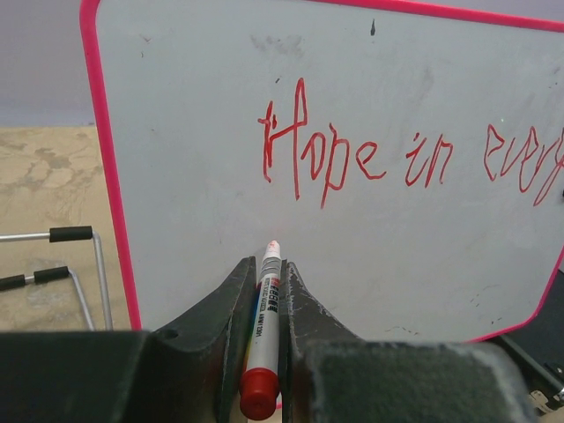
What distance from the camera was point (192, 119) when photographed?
0.570ft

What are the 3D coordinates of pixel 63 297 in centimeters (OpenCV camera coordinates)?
(-20.1, 7.4, 30.4)

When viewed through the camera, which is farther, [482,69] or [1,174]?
[1,174]

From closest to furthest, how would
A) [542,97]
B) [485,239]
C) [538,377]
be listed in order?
[542,97], [485,239], [538,377]

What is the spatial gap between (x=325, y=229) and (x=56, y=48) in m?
0.47

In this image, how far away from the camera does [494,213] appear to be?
290 millimetres

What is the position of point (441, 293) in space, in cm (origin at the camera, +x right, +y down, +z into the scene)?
(13.8, 7.1, 30.6)

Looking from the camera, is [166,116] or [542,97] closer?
[166,116]

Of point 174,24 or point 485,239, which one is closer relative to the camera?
point 174,24

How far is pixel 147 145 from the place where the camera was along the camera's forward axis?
172 millimetres

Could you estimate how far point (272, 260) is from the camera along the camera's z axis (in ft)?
0.50

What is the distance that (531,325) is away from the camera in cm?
43.1

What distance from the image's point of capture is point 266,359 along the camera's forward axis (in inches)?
3.61

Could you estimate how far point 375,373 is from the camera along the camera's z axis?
36mm

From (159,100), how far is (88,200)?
0.29m

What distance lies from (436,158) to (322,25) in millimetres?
123

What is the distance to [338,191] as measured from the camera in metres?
0.22

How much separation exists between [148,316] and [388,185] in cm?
17.9

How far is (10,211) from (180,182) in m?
0.28

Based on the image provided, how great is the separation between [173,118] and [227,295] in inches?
4.23

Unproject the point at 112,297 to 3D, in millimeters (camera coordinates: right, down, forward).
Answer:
(-164, 78, 320)

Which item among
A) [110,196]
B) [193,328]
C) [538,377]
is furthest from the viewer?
[538,377]

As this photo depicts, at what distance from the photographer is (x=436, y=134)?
0.765ft
